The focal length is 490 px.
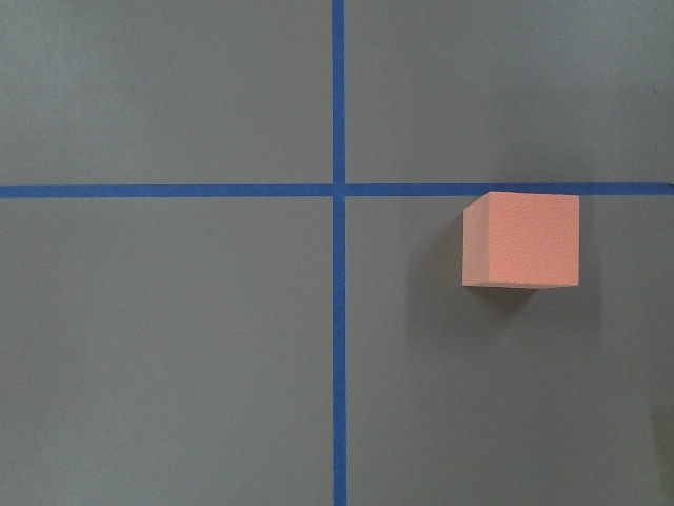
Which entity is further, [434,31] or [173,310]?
[434,31]

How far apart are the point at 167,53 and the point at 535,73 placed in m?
0.299

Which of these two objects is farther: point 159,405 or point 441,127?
point 441,127

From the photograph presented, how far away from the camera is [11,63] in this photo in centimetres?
38.7

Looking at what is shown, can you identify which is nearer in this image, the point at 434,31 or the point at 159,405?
the point at 159,405

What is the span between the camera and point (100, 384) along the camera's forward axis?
0.368 metres

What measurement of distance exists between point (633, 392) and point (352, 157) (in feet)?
0.944

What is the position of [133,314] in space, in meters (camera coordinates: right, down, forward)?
(-0.156, 0.046, 0.373)

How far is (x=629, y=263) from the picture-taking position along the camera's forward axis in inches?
15.35

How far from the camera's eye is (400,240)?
38.5 cm

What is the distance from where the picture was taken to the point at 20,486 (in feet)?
1.181

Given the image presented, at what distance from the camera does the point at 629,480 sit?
1.232 ft

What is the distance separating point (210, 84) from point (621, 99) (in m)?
0.336

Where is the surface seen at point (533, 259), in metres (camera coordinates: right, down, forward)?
(0.128, 0.003, 0.320)

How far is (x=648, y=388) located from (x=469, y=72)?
11.36 inches

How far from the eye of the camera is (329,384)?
0.374 meters

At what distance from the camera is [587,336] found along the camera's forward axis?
0.384 metres

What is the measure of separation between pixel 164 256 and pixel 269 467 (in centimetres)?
17.9

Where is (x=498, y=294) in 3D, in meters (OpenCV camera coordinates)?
(0.127, 0.031, 0.384)

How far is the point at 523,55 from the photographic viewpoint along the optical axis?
40.2cm

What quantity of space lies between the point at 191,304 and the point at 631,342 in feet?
1.134
